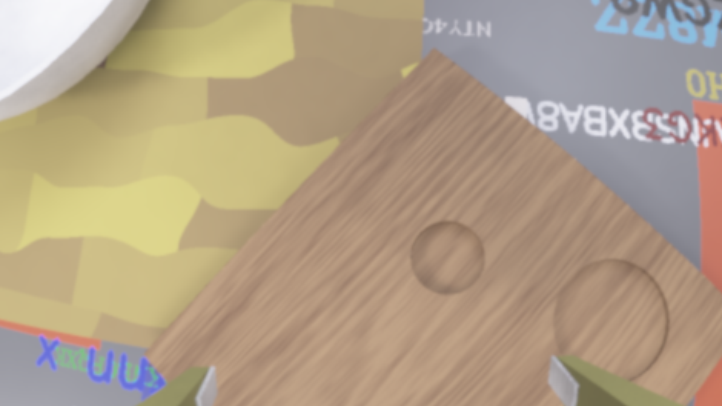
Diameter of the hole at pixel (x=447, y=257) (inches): 1.0 inches
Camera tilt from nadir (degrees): 16°
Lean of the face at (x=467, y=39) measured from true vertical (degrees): 90°
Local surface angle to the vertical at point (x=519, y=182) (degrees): 90°
